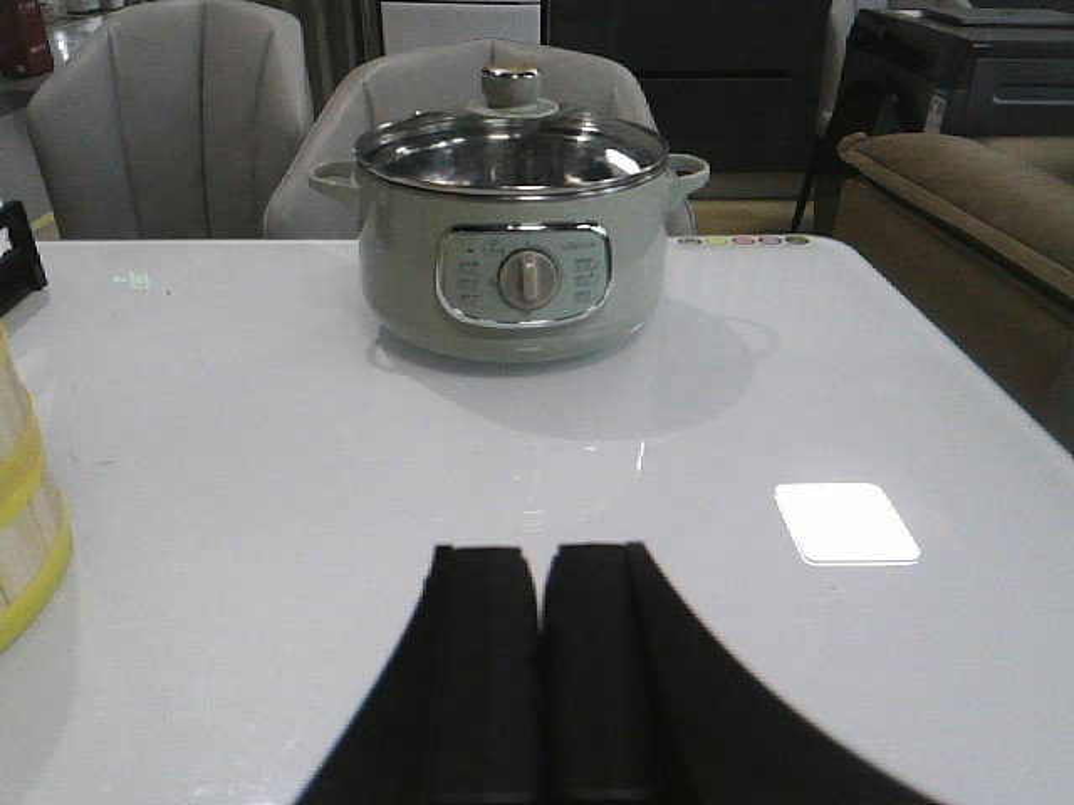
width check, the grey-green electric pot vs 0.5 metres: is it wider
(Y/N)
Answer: N
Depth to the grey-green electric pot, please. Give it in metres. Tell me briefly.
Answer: The grey-green electric pot has a depth from the camera of 0.538 metres.
